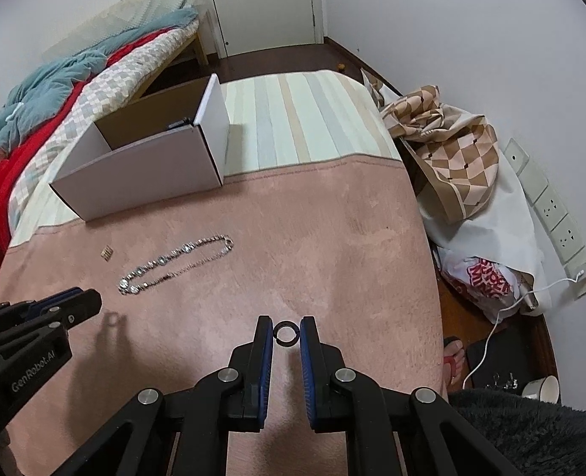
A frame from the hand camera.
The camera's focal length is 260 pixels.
Measured from the camera, the spot at <297, 267> is 18.1 cm away.
Measured from the camera, the spot at <475, 292> is 47.6 cm away.
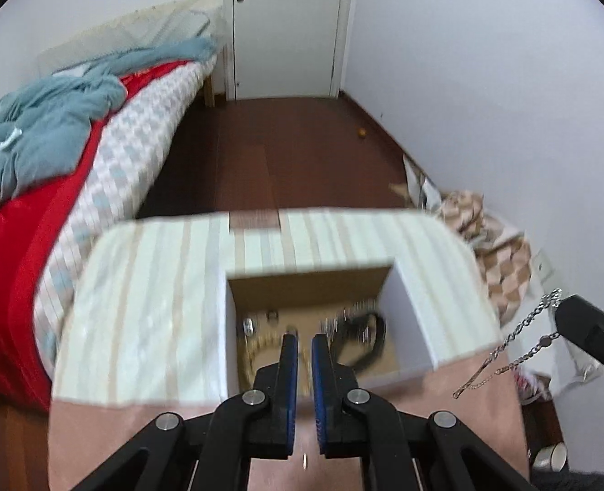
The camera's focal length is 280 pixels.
Measured from the camera, the spot at <104, 363> is 24.1 cm away.
Measured from the camera, the spot at <354, 37> is 167.0 cm away.
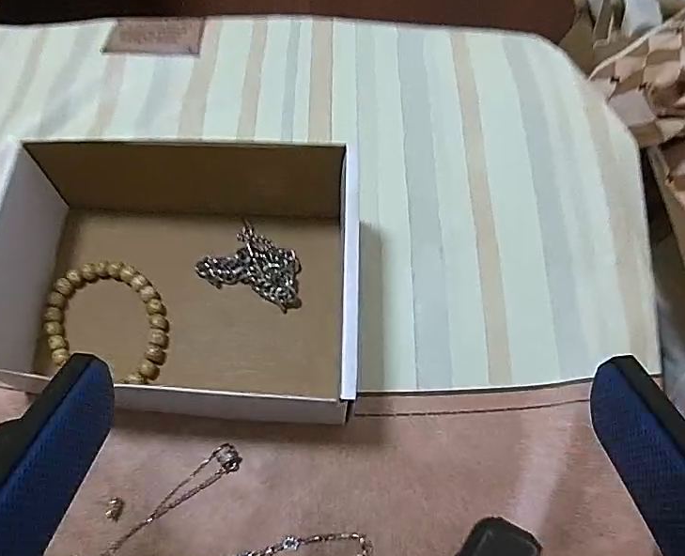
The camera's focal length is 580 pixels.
Measured from the camera, the spot at <10, 521> is 6.8 cm away.
Measured from the camera, the spot at <174, 515> is 26.6 cm away.
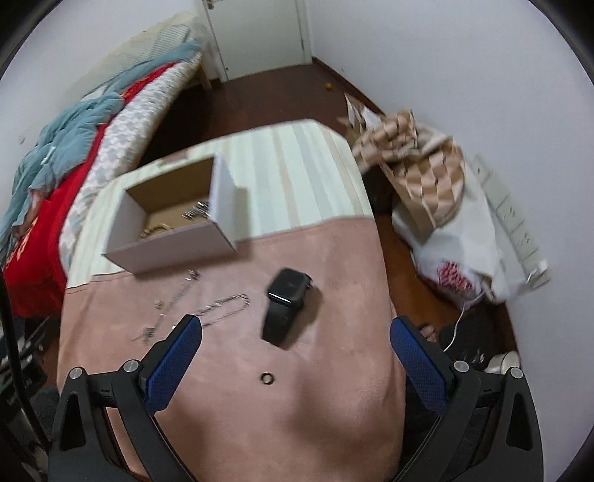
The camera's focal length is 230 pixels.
Measured from the camera, the spot at <215, 128> is 126.3 cm away.
Measured from the camera, the spot at <301, 57> is 167.0 cm away.
